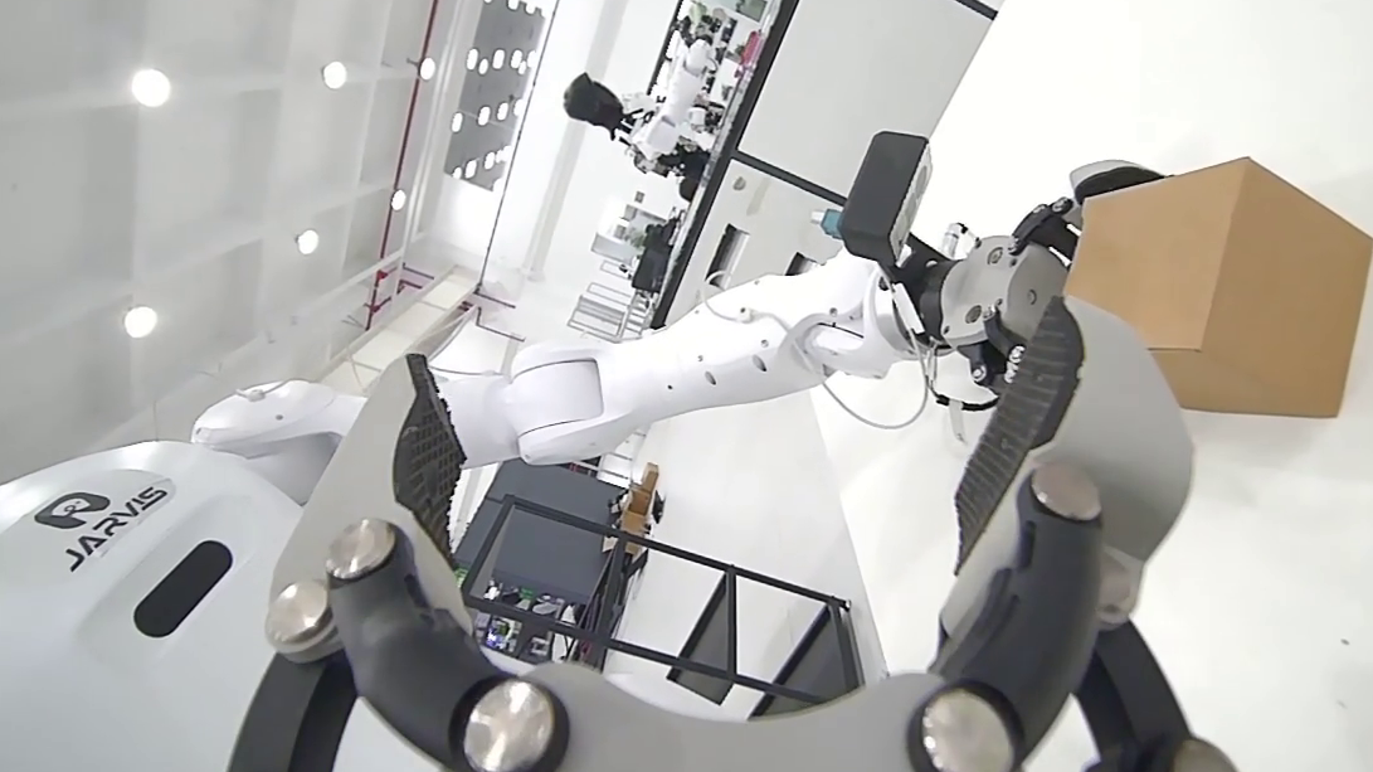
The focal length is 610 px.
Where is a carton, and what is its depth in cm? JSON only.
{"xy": [1242, 285], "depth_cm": 21.4}
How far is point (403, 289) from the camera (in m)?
6.40
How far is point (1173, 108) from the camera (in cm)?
37.8
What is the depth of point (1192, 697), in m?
0.24
